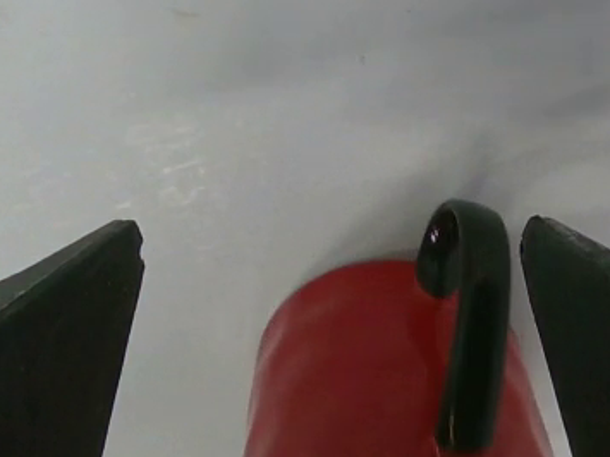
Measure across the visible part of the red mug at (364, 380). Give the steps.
Physical size ~ 7.6 cm
Endpoints: (255, 380), (526, 380)
Apparent size = 526 - 255 = 271 px
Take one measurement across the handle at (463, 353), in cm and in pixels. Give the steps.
Physical size ~ 6.1 cm
Endpoints: (463, 201), (463, 452)
Apparent size = 452 - 201 = 251 px
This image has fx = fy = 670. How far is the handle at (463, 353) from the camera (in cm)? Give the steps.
Depth = focal length * physical size / apparent size = 670 * 6.1 / 251 = 16.3 cm
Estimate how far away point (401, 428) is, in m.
0.146
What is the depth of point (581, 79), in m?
0.185
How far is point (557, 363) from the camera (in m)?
0.126
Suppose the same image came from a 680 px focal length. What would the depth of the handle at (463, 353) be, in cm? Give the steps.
Depth = focal length * physical size / apparent size = 680 * 6.1 / 251 = 16.5 cm
